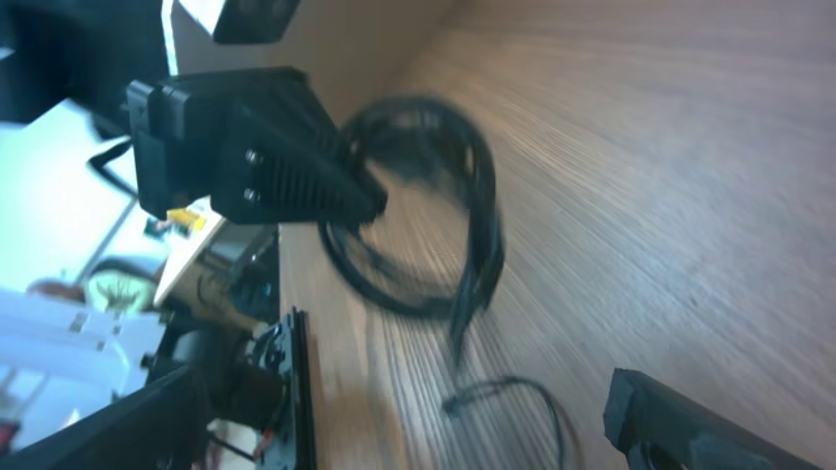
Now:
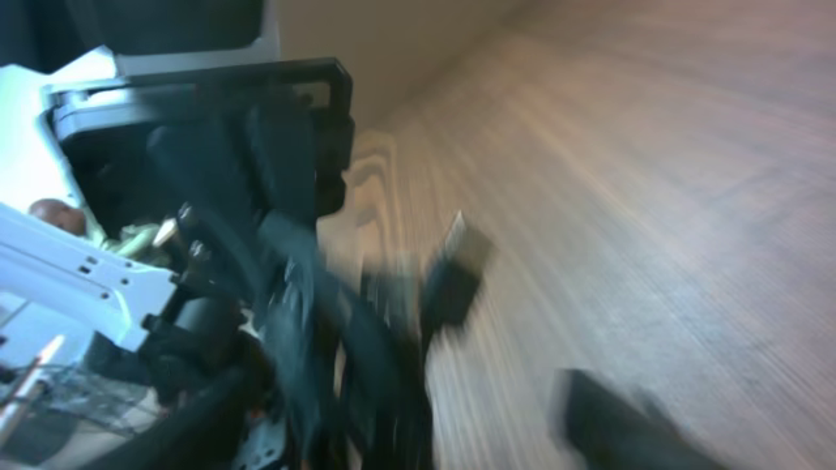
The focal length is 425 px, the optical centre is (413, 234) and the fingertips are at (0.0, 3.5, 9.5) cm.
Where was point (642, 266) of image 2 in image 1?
[585, 220]
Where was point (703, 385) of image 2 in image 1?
[651, 315]
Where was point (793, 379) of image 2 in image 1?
[723, 290]
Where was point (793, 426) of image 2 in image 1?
[727, 331]
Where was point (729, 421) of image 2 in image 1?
[676, 340]
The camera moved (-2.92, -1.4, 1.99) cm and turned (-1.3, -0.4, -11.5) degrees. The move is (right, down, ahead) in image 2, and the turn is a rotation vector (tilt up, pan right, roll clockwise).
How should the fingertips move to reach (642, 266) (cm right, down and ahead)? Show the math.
In image 1: (585, 220)
Lens distortion: small
Without the rotation = (585, 220) rotated by (1.3, 0.4, 11.5) degrees = (589, 245)
Shift in x = 589 - 642 = -53 px
Pixels from centre = 589 - 413 = 176 px
Depth = (focal length · move right - pixels from centre · move ahead) / shift = (425 · (-2.92) - 176 · 1.99) / (-53) = (-1241 - 350.24) / (-53) = -1591.24 / (-53) = 30.0 cm
Right of the camera = (x - centre x) · depth / focal length = (642 - 413) · 30.0 / 425 = 16.2 cm
Down from the camera = (y - centre y) · depth / focal length = (266 - 234) · 30.0 / 425 = 2.3 cm
From the fingertips = (right, down, depth) - fingertips = (16.2, 2.3, 30.0) - (0.0, 3.5, 9.5) = (16.2, -1.2, 20.5) cm
Between the fingers? no
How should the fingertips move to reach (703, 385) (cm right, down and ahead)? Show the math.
In image 1: (651, 315)
Lens distortion: small
Without the rotation = (651, 315) rotated by (1.3, 0.4, 11.5) degrees = (634, 351)
Shift in x = 634 - 703 = -69 px
Pixels from centre = 634 - 413 = 221 px
Depth = (focal length · move right - pixels from centre · move ahead) / shift = (425 · (-2.92) - 221 · 1.99) / (-69) = (-1241 - 439.79) / (-69) = -1680.79 / (-69) = 24.4 cm
Right of the camera ≈ 16.9 cm
Down from the camera ≈ 8.8 cm
From the fingertips = (right, down, depth) - fingertips = (16.9, 8.8, 24.4) - (0.0, 3.5, 9.5) = (16.9, 5.3, 14.9) cm
Between the fingers? no
